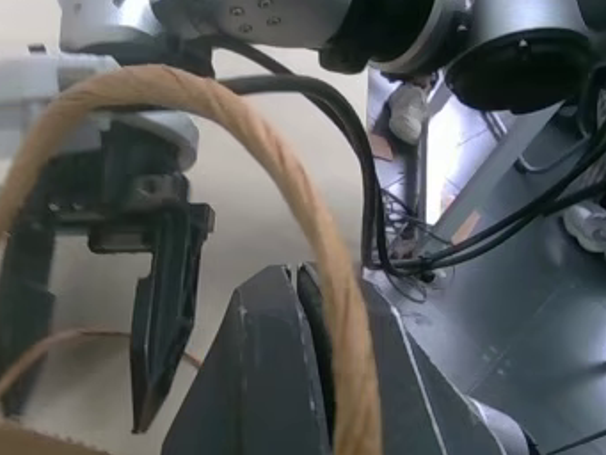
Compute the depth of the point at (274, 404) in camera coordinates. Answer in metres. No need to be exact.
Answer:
0.06 metres
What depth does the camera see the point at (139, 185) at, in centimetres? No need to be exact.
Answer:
24 centimetres
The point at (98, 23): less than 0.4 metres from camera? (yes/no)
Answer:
Yes
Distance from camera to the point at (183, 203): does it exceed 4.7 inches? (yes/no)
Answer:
Yes
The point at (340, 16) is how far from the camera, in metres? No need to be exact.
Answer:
0.31 metres
